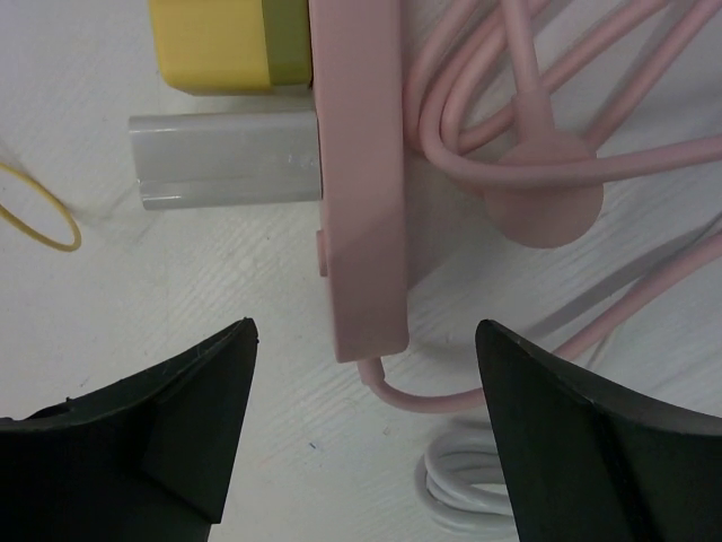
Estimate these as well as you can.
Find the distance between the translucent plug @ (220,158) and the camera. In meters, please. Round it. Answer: 0.13 meters.
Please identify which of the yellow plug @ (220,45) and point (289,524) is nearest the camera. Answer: The yellow plug @ (220,45).
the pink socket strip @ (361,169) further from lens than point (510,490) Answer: Yep.
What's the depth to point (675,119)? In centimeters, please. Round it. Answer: 16 centimeters.
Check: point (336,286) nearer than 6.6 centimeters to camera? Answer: Nope.
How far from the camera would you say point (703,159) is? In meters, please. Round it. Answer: 0.11 meters.
